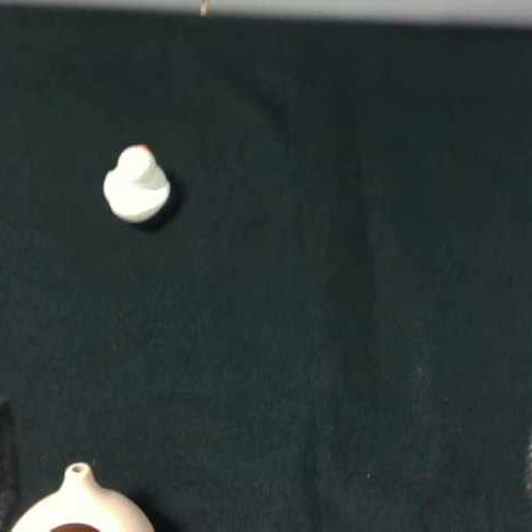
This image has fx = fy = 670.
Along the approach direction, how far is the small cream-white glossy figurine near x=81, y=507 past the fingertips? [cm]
About 19.0 cm along the axis.
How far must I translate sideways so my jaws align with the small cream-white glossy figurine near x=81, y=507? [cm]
I'd say 9.0 cm left.
